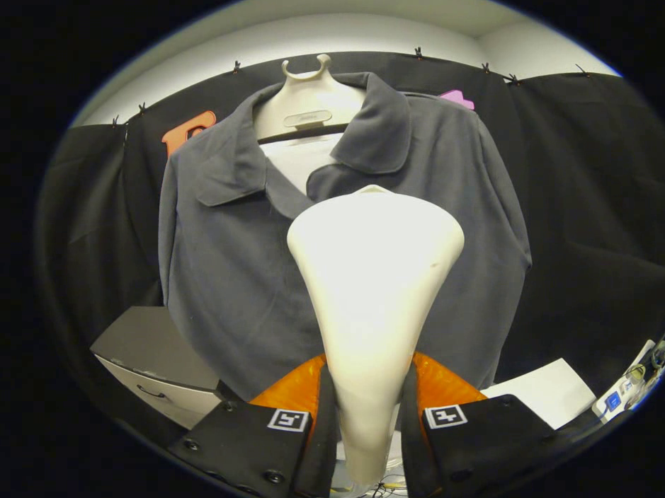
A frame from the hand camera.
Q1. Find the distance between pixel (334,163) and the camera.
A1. approx. 20.1 cm

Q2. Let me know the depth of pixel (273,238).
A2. approx. 21.0 cm

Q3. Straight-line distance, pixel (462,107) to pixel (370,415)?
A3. approx. 32.8 cm

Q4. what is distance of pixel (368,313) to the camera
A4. approx. 10.4 cm

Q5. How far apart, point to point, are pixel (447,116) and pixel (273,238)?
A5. approx. 23.1 cm

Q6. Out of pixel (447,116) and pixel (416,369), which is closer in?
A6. pixel (416,369)

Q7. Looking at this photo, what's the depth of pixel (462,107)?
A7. approx. 17.6 cm

